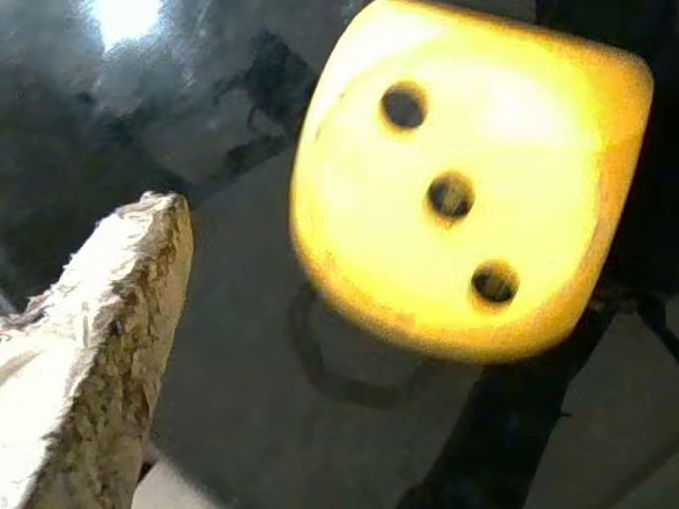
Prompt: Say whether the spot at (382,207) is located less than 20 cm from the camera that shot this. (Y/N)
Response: Y

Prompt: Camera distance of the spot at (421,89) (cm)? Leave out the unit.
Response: 12.6

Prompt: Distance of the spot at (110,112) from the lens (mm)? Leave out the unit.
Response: 197

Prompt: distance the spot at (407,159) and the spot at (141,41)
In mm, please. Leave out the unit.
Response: 94

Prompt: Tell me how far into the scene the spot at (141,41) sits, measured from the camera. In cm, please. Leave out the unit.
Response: 19.0

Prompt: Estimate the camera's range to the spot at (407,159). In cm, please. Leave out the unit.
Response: 12.8

